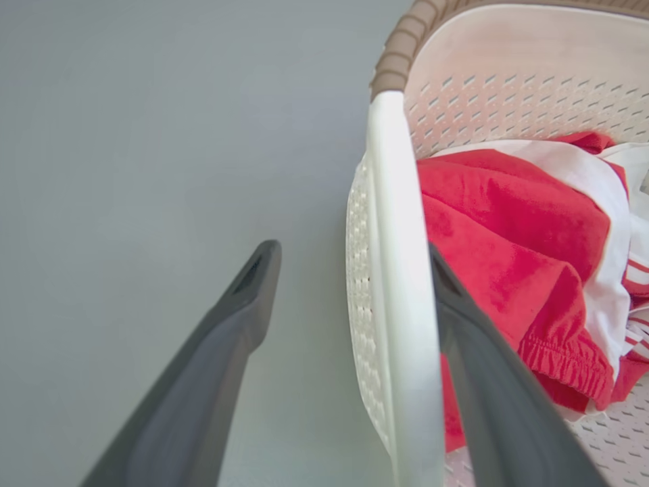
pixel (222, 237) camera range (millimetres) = 210
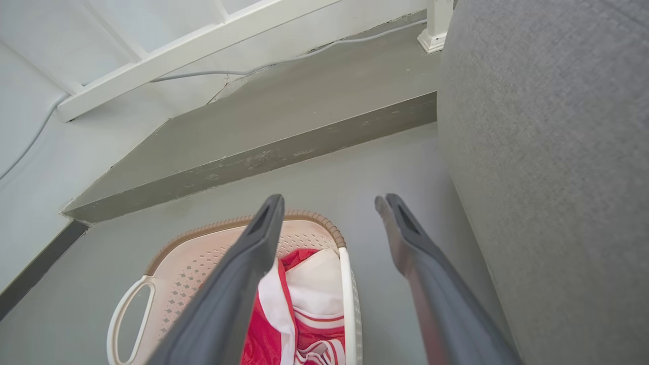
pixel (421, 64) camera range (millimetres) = 512
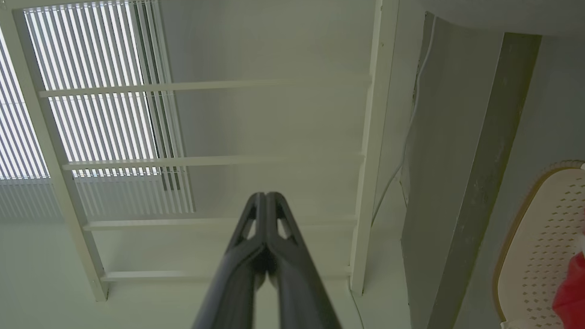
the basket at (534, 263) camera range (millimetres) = 491
